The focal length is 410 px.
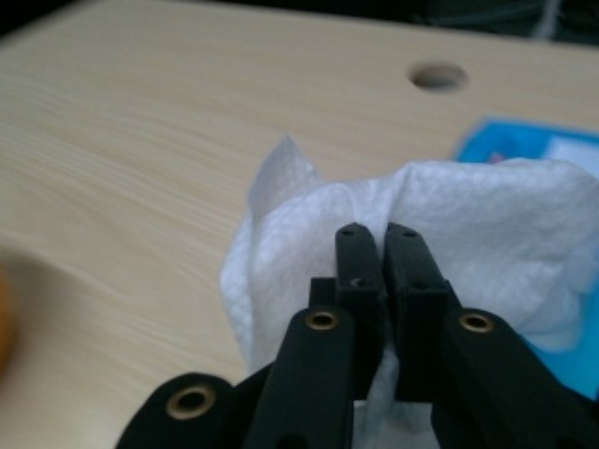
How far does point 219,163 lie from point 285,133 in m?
0.06

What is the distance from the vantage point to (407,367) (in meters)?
0.07

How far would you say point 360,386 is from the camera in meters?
0.08

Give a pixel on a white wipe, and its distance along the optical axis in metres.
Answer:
(500, 216), 0.127 metres

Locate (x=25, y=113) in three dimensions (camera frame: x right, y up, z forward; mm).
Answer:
(-262, 107, 412)

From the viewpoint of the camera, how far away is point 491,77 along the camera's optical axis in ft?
1.07

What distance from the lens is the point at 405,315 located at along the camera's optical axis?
7.3cm

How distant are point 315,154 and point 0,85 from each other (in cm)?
38.2

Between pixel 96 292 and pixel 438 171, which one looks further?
pixel 96 292

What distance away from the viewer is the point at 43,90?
438 mm

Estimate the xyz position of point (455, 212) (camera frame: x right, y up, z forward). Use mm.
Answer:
(50, 4, 125)

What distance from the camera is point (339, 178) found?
0.910ft

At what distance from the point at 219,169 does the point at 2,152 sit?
207 mm

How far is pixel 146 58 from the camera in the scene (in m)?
0.45

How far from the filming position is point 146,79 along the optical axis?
1.377 ft

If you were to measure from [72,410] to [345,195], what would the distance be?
177 mm

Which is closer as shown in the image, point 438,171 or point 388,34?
point 438,171

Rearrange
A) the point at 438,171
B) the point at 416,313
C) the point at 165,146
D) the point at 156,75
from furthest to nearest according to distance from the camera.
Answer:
the point at 156,75
the point at 165,146
the point at 438,171
the point at 416,313
